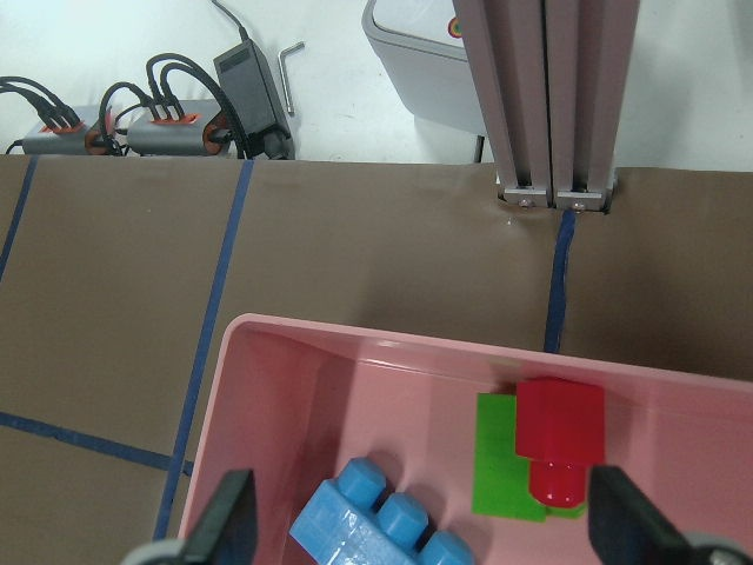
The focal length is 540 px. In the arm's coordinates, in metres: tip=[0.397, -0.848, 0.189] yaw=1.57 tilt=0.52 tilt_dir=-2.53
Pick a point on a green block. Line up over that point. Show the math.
Green block: at (500, 479)
Where the gripper would land: (491, 473)
Error right in the image ≈ 0.005 m
Error up in the image ≈ -0.003 m
Image right, in the arm's axes = (cos(yaw), sin(yaw)) = (cos(1.57), sin(1.57)) = (0.001, 1.000)
Image up, in the arm's axes = (-sin(yaw), cos(yaw)) = (-1.000, 0.001)
Move = error right × image right + error up × image up = 0.005 × (0.001, 1.000) + (-0.003) × (-1.000, 0.001) = (0.003, 0.005) m
Target = tip + move = (0.397, -0.848) + (0.003, 0.005) = (0.400, -0.843) m
Distance to move = √(0.003² + 0.005²) = 0.006 m
Lined up to begin with (within 0.02 m)? 0.006 < 0.02, so yes
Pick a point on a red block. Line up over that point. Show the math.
Red block: at (560, 412)
Where the gripper would land: (491, 473)
Error right in the image ≈ 0.040 m
Error up in the image ≈ 0.029 m
Image right, in the arm's axes = (cos(yaw), sin(yaw)) = (cos(1.57), sin(1.57)) = (0.001, 1.000)
Image up, in the arm's axes = (-sin(yaw), cos(yaw)) = (-1.000, 0.001)
Move = error right × image right + error up × image up = 0.040 × (0.001, 1.000) + 0.029 × (-1.000, 0.001) = (-0.029, 0.040) m
Target = tip + move = (0.397, -0.848) + (-0.029, 0.040) = (0.368, -0.808) m
Distance to move = √((-0.029)² + 0.040²) = 0.049 m
Lined up to begin with (within 0.02 m)? 0.049 ≥ 0.02, so no
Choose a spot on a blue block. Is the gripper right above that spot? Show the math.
Blue block: at (341, 530)
Where the gripper would land: (491, 473)
Error right in the image ≈ -0.088 m
Error up in the image ≈ -0.029 m
Image right, in the arm's axes = (cos(yaw), sin(yaw)) = (cos(1.57), sin(1.57)) = (0.001, 1.000)
Image up, in the arm's axes = (-sin(yaw), cos(yaw)) = (-1.000, 0.001)
Move = error right × image right + error up × image up = -0.088 × (0.001, 1.000) + (-0.029) × (-1.000, 0.001) = (0.029, -0.088) m
Target = tip + move = (0.397, -0.848) + (0.029, -0.088) = (0.426, -0.936) m
Distance to move = √(0.029² + (-0.088)²) = 0.093 m
Lined up (within 0.02 m)? 0.093 ≥ 0.02, so no
